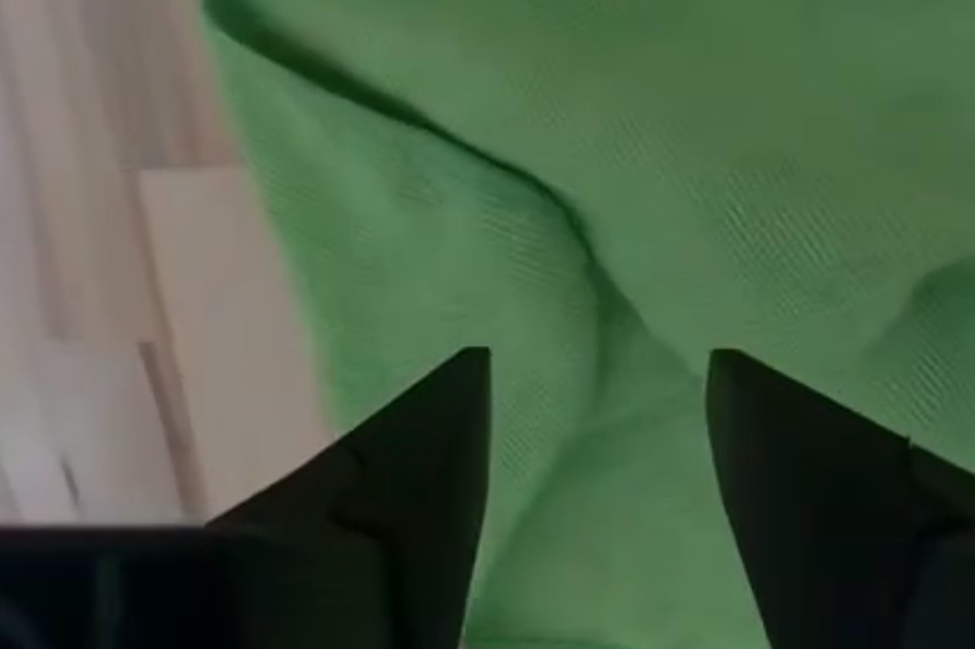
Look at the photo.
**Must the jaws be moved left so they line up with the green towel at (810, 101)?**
No.

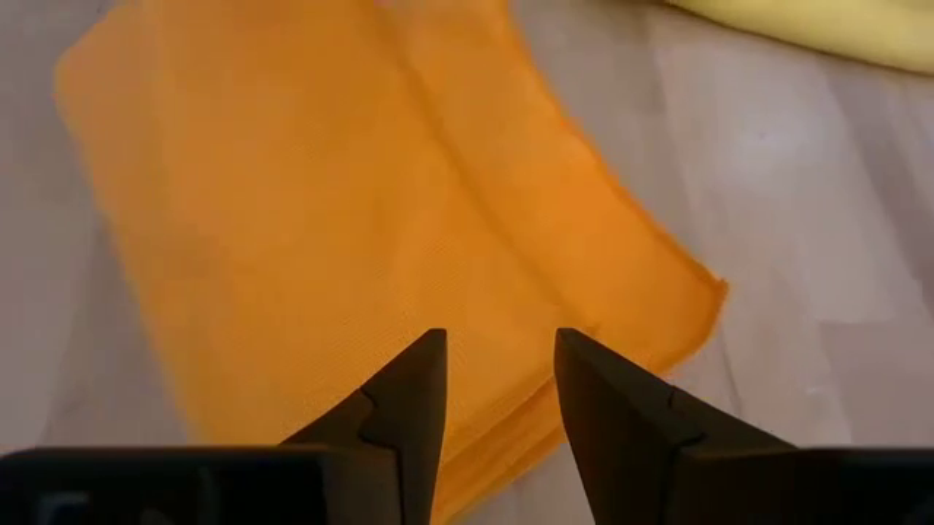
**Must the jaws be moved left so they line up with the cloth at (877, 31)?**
No.

